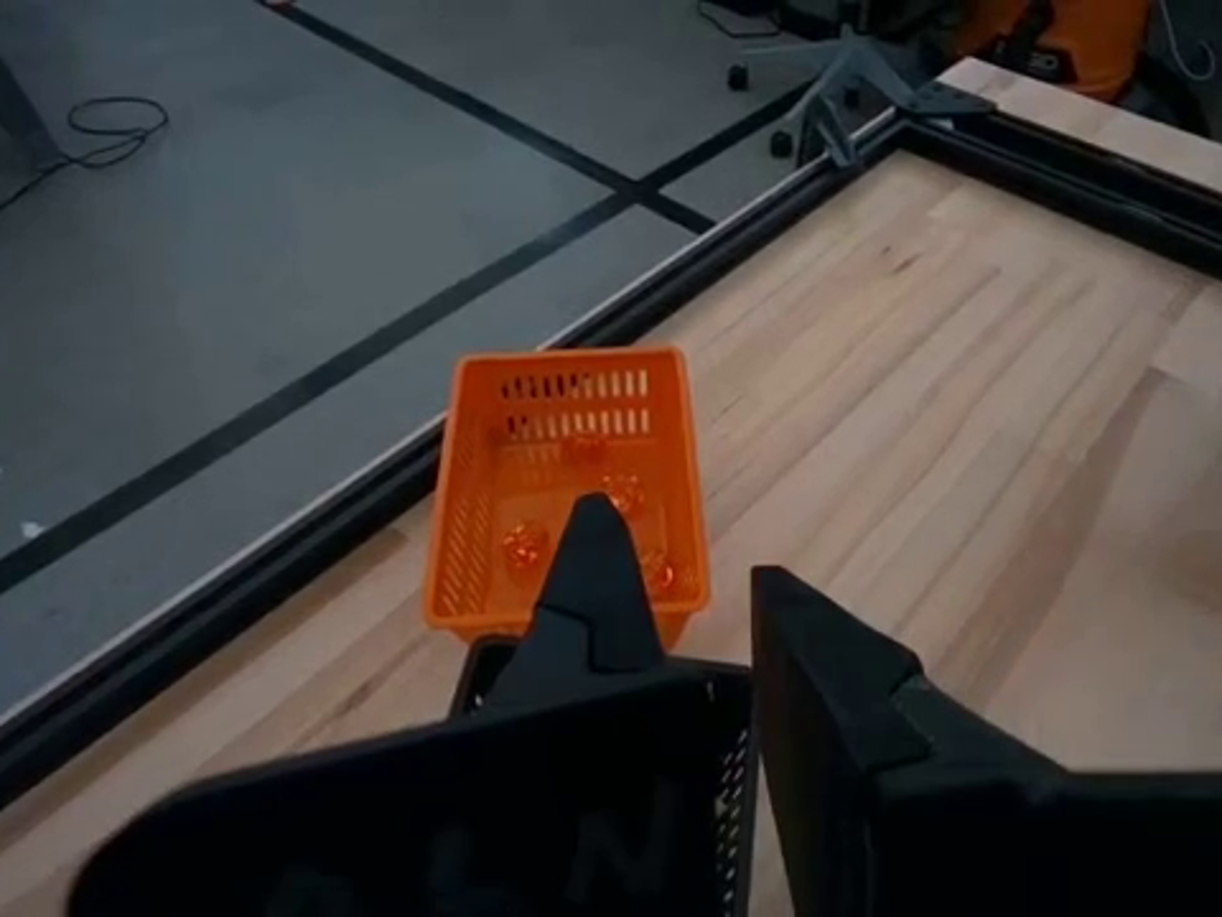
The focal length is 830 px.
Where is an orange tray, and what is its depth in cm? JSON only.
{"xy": [566, 419], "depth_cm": 44.2}
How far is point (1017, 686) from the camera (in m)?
0.369
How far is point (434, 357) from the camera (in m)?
1.745
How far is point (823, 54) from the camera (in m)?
2.522
